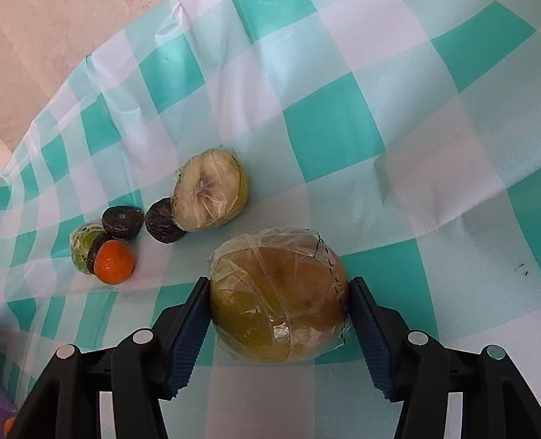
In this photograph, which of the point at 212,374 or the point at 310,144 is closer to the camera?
the point at 212,374

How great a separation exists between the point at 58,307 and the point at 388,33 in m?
0.41

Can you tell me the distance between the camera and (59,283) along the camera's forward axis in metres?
0.28

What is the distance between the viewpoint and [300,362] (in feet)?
0.39

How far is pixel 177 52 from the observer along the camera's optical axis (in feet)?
0.67

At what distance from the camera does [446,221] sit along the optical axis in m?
0.12

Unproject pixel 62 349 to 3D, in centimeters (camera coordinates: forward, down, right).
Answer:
(6.4, 4.2, -6.7)

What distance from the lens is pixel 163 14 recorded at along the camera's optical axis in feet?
0.61

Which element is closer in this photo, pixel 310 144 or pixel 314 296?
pixel 314 296

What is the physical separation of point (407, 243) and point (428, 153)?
0.155 feet

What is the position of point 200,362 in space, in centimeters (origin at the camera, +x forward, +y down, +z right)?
(13.9, 8.1, -4.0)

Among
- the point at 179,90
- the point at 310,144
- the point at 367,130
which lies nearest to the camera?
the point at 367,130

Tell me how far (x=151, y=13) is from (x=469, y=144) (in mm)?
269

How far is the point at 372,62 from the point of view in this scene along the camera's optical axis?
148 millimetres

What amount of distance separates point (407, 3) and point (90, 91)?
0.31 meters

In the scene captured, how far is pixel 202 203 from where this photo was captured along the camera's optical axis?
0.19 m

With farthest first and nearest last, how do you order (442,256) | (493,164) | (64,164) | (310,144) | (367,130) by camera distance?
(64,164), (310,144), (367,130), (442,256), (493,164)

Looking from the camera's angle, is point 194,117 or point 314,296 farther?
point 194,117

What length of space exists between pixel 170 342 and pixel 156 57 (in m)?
0.24

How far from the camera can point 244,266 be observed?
0.10m

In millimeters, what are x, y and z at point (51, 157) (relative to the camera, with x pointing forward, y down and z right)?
(290, -84, -304)

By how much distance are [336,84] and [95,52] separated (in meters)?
0.25

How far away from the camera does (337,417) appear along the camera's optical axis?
0.09 meters
